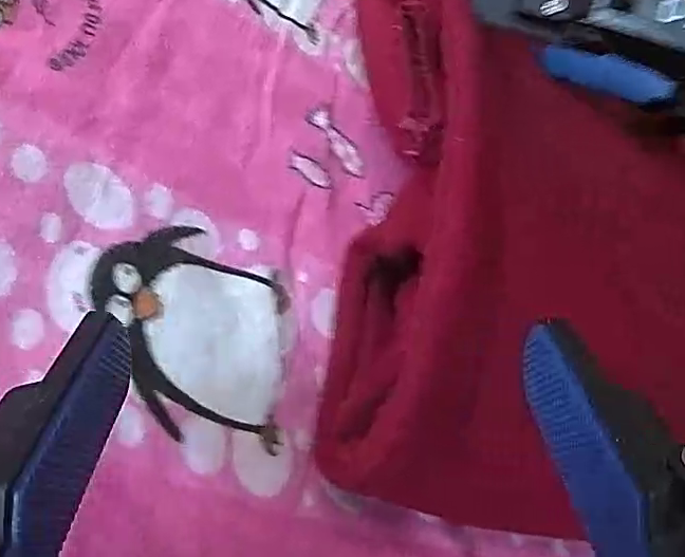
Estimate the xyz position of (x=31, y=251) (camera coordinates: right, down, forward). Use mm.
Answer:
(-69, -4, 134)

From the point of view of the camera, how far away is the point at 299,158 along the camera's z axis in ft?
0.618

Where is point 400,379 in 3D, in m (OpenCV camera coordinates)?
(0.013, 0.023, 0.144)

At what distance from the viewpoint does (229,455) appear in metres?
0.143

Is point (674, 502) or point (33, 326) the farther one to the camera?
point (33, 326)

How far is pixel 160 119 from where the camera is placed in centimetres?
16.6

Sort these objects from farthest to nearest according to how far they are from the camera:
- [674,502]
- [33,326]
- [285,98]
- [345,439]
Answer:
1. [285,98]
2. [345,439]
3. [33,326]
4. [674,502]

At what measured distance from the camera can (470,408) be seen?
148 mm

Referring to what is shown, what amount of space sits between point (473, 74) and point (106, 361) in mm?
128

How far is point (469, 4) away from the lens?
0.197m

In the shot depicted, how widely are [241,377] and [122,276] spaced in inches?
1.44

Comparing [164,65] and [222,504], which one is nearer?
[222,504]

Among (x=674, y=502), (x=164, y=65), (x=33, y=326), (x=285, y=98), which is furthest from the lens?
(x=285, y=98)

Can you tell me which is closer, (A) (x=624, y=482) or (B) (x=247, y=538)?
(A) (x=624, y=482)

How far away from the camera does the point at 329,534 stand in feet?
0.483

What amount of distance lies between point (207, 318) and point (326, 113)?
83 mm

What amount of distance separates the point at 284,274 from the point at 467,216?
0.050 m

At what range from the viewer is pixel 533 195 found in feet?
0.577

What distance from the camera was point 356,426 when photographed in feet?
0.494

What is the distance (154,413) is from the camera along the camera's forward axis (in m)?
0.138

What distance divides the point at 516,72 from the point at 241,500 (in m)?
0.147

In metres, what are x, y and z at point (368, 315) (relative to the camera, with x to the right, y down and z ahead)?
(0.007, 0.010, 0.168)

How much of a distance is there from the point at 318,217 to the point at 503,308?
58 mm
